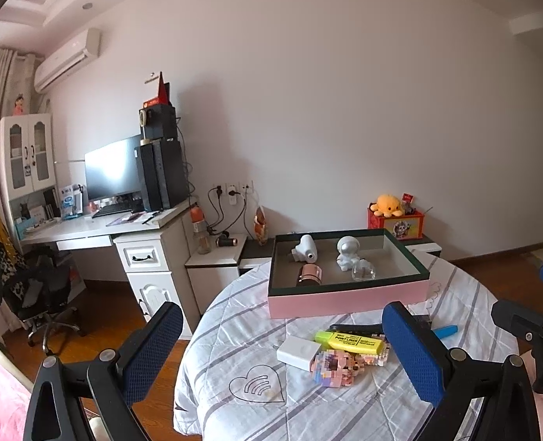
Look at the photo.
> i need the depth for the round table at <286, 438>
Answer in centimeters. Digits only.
16.6
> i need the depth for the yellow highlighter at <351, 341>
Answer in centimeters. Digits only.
26.2
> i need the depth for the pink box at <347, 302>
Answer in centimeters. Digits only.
35.0
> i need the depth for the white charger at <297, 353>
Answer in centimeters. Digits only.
26.7
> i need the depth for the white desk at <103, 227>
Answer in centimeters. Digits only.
103.9
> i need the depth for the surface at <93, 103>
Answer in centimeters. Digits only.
131.1
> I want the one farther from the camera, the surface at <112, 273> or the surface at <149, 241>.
surface at <112, 273>
